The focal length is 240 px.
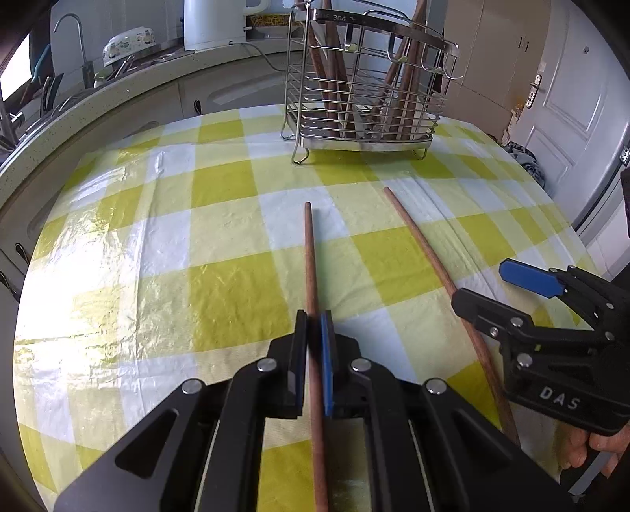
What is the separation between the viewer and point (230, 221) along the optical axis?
172mm

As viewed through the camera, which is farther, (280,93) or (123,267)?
(280,93)

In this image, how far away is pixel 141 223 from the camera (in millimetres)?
164

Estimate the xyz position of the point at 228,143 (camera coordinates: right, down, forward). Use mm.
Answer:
(-95, -129, 237)

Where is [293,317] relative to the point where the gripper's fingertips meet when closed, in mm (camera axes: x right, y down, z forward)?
(-11, -2, 4)

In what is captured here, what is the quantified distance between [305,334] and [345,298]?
0.05 m

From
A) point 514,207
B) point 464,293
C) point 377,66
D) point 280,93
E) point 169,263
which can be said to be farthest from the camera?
point 280,93

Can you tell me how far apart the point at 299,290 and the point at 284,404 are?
8.2cm

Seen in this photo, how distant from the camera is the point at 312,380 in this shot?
0.370ft

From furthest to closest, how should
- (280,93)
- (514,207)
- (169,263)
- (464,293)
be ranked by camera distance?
(280,93), (514,207), (169,263), (464,293)

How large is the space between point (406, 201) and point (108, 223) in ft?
0.91

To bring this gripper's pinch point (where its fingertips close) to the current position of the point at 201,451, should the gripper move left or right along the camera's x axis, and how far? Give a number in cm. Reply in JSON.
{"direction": "left", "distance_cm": 3.4}

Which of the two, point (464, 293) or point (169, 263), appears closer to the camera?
point (464, 293)

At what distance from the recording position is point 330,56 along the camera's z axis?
0.16m

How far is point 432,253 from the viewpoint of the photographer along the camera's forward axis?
6.52 inches

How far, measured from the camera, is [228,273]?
14.7cm

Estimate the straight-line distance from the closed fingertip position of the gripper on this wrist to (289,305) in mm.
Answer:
18

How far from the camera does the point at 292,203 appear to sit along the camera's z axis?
0.614 feet

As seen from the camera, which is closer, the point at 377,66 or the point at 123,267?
the point at 123,267

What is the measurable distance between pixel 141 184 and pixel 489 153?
528 millimetres

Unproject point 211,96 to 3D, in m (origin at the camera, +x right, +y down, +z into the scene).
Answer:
(-0.229, -0.366, 0.421)

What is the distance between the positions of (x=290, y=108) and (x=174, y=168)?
0.14 metres

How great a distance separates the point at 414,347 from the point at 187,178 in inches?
9.09

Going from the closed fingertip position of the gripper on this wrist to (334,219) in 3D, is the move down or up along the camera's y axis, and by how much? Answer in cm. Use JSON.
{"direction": "up", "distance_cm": 6.5}

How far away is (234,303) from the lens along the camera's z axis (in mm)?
136

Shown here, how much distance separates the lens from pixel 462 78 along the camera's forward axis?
1434mm

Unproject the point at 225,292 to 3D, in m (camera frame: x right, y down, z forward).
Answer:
(-0.053, 0.020, 0.139)
